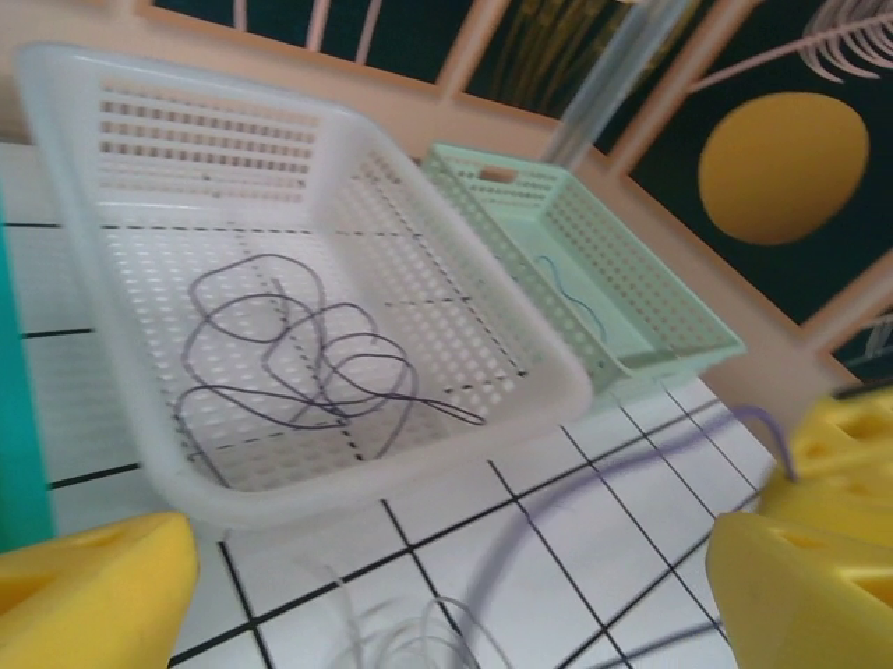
Question: Say how far the tool tip is from the white basket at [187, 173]. Use a full sentence.
Answer: The distance separating the white basket from the fingertips is 43.2 centimetres.

